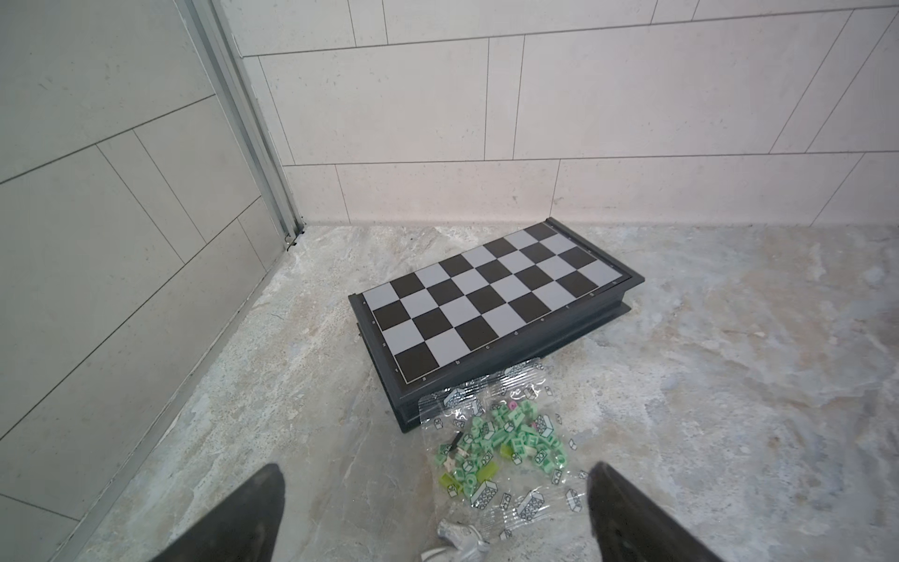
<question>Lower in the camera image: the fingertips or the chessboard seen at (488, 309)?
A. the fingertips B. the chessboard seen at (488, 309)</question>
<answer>A</answer>
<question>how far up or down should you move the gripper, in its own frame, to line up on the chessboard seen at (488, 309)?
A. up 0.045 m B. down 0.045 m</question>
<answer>B</answer>
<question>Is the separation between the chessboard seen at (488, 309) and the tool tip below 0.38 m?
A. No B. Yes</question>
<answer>B</answer>
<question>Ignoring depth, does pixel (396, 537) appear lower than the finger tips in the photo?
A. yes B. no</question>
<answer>A</answer>
